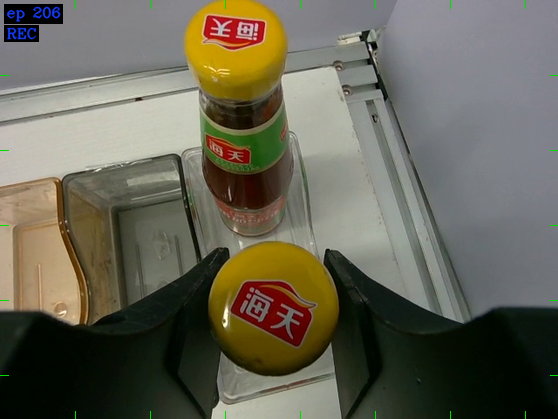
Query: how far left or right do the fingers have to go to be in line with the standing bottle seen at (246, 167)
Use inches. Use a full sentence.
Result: The left-right offset of the standing bottle seen at (246, 167) with respect to the end effector is 0.5 inches left.
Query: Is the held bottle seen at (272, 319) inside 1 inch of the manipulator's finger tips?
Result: No.
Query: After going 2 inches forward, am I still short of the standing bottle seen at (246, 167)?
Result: No.
